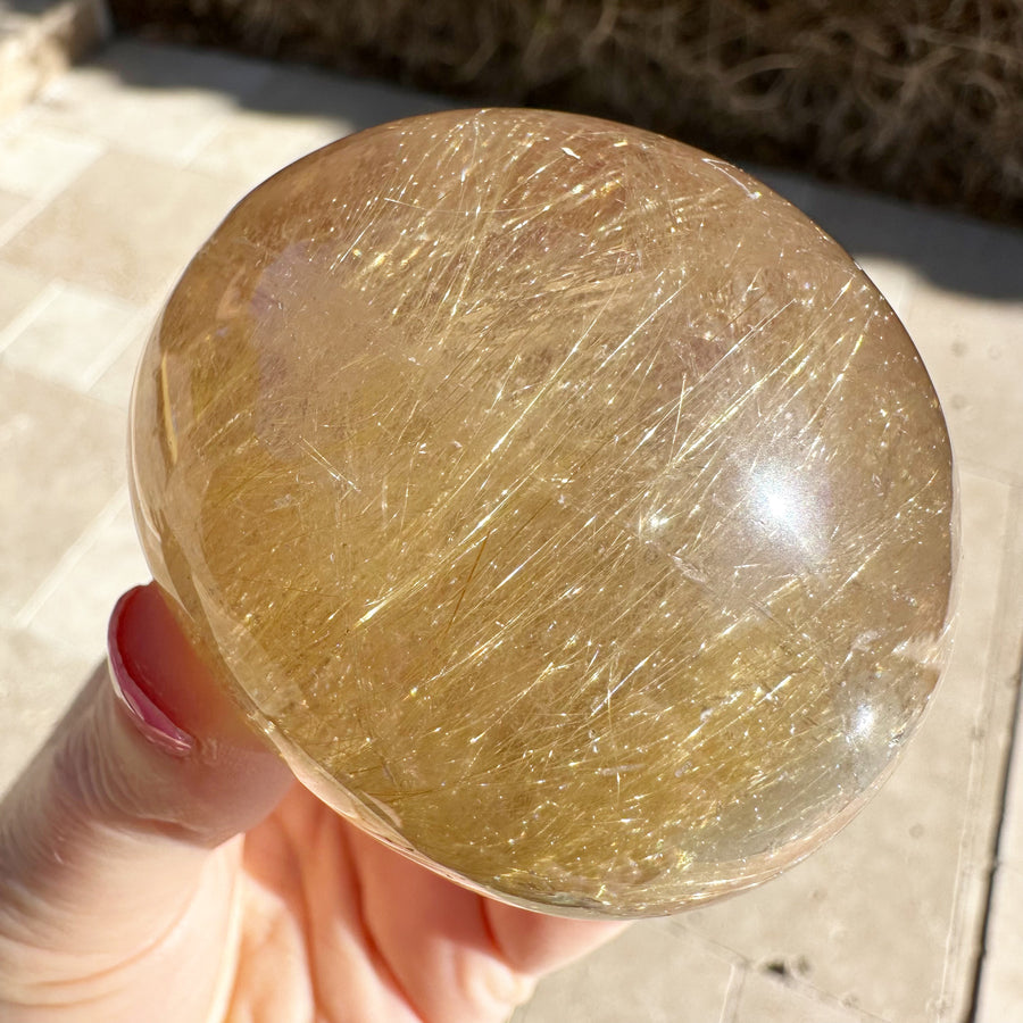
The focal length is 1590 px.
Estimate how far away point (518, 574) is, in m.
0.120
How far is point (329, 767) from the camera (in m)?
0.125
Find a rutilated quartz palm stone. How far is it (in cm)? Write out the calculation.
Location: (552, 502)
Edges: (217, 230), (876, 775)
Apparent size = √((876 - 217)² + (775 - 230)²) = 855 px
Physical size ≈ 6.6 cm
Depth = focal length × physical size / apparent size = 1590 × 6.6 / 855 = 12.3 cm
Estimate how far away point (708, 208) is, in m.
0.129
